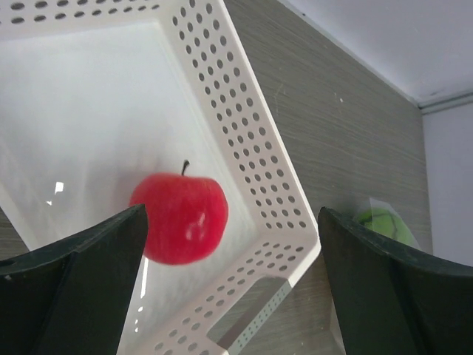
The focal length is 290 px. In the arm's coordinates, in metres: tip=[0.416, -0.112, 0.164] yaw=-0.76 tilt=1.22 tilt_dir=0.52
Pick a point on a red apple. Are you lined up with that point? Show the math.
Red apple: pixel (186, 206)
Spot straight below the gripper: (176, 219)
Gap right in the image: about 0.007 m
Gap up in the image: about 0.009 m
Image right, in the arm's axes = (cos(yaw), sin(yaw)) = (cos(-0.76), sin(-0.76)) = (0.725, -0.689)
Image up, in the arm's axes = (-sin(yaw), cos(yaw)) = (0.689, 0.725)
Move = gap right * image right + gap up * image up = 0.007 * (0.725, -0.689) + 0.009 * (0.689, 0.725) = (0.011, 0.002) m
Goal = tip + move = (0.416, -0.112) + (0.011, 0.002) = (0.427, -0.110) m
Distance to move = sqrt(0.011^2 + 0.002^2) = 0.011 m
Lined up (within 0.02 m)? 0.011 < 0.02, so yes
